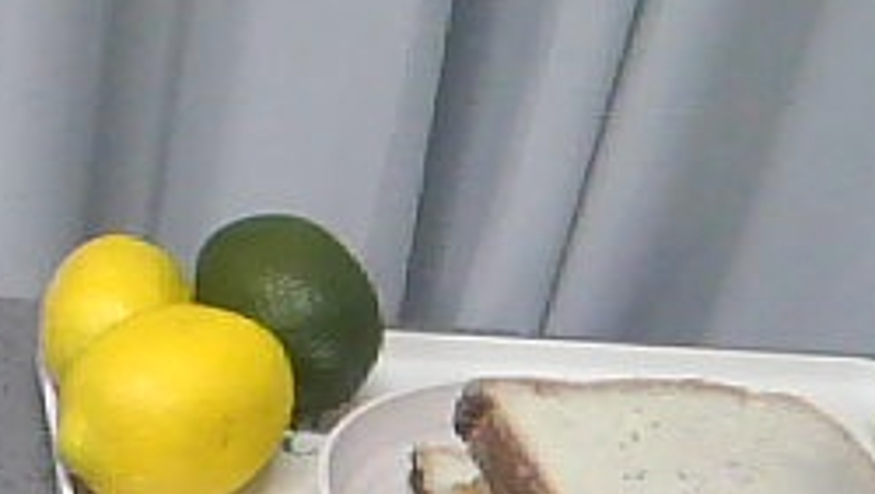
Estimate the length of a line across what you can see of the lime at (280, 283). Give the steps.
Real span: about 7.3 cm
Endpoints: (232, 223), (361, 384)
Apparent span = sqrt((361 - 232)^2 + (384 - 223)^2) = 206 px
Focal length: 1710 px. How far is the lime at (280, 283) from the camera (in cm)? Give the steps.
Distance from the camera = focal length * real span / apparent span = 1710 * 7.3 / 206 = 60.6 cm
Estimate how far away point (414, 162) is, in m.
0.69
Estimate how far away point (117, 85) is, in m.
0.69
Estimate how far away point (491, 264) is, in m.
0.73
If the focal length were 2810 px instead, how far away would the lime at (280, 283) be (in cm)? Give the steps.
Distance from the camera = focal length * real span / apparent span = 2810 * 7.3 / 206 = 99.6 cm
